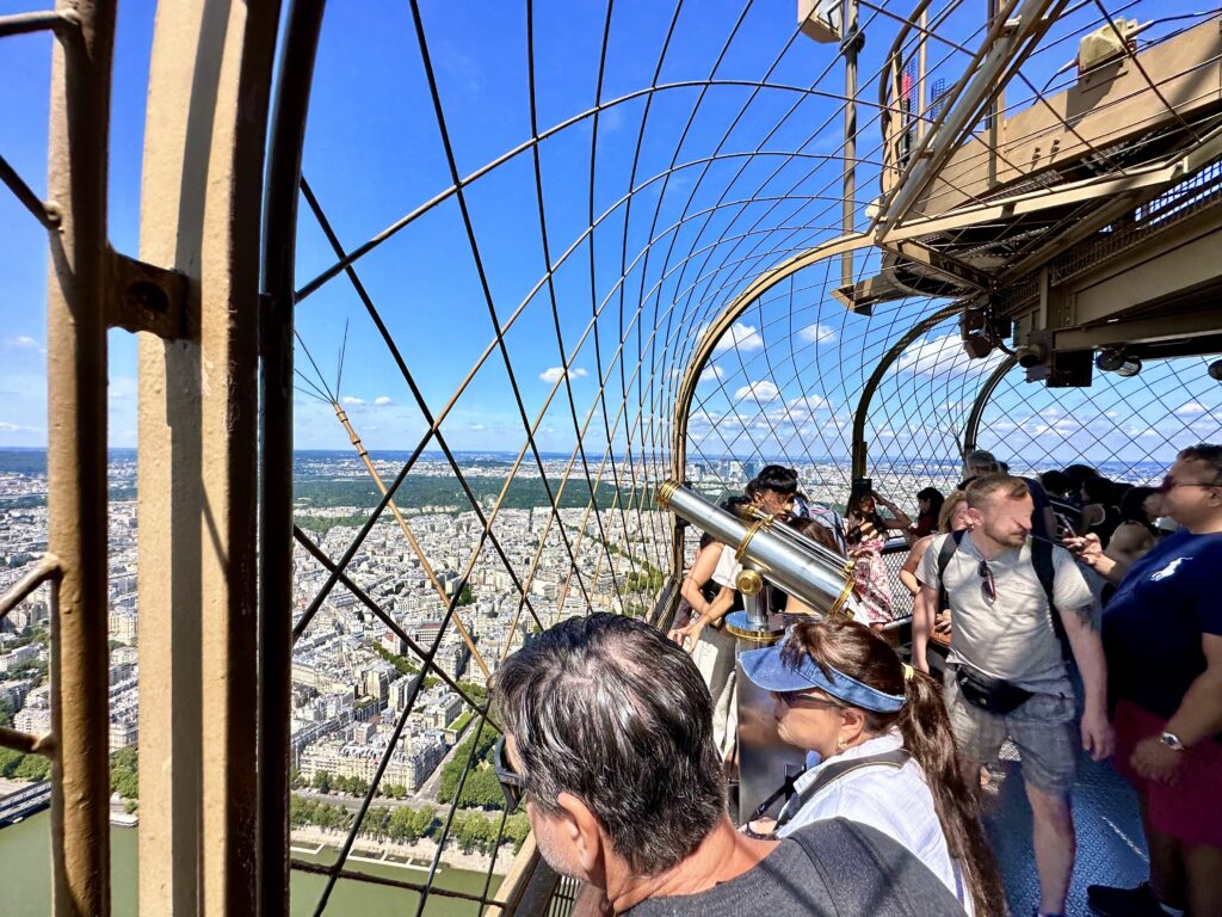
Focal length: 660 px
(1) Which is farther away in this picture, the spot at <173, 765> or the black fanny pack located at <989, 691>?
Solution: the black fanny pack located at <989, 691>
(2) Would you say the spot at <81, 694> is behind the spot at <812, 719>, depth-wise, from the camera's view? Return a boolean.
Solution: false
(3) How far is the black fanny pack located at <989, 691> located from the spot at <812, 719>?
Solution: approx. 94.2 cm
(4) What depth would a depth sensor at the camera report for the spot at <209, 149>?
Solution: approx. 80.6 cm
(5) Quick check: how far is the spot at <81, 694> from the spot at <209, 149>?
Solution: approx. 65.6 cm
